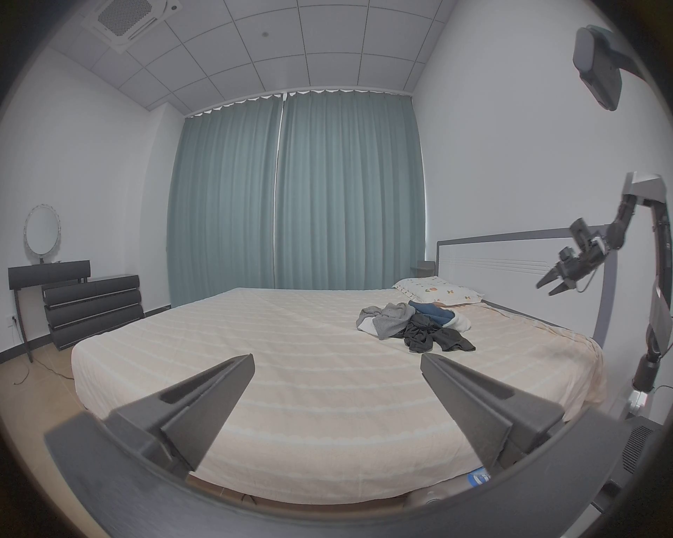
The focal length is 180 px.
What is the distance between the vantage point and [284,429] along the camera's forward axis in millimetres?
262

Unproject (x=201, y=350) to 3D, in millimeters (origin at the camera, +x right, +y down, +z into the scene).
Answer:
(-463, 280, 504)

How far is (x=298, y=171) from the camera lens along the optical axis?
1.867 m

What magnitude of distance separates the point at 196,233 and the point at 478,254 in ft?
9.467

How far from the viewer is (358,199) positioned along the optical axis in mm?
1897

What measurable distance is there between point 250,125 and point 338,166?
1318mm

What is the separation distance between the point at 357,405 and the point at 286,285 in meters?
1.745

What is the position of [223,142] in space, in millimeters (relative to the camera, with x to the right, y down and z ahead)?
(-1454, -1641, 1821)

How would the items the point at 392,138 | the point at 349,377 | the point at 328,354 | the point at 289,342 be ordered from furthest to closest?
the point at 392,138, the point at 289,342, the point at 328,354, the point at 349,377

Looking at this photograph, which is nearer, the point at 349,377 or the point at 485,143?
the point at 349,377

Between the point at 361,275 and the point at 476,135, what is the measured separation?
1.649m

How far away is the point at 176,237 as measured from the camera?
1922mm

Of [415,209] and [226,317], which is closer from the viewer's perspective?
[226,317]

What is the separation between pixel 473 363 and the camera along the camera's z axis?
0.427 meters

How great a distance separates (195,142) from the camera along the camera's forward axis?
181.1cm

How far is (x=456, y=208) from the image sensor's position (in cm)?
132.1

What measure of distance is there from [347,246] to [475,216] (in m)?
1.238

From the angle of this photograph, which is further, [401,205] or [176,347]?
[401,205]

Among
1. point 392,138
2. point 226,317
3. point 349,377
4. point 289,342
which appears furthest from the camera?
point 392,138

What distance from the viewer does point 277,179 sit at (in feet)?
6.138

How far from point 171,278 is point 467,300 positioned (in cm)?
324.8

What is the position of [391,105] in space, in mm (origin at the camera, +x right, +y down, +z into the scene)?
(709, -2101, 1789)

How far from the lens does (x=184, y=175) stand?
1851 millimetres
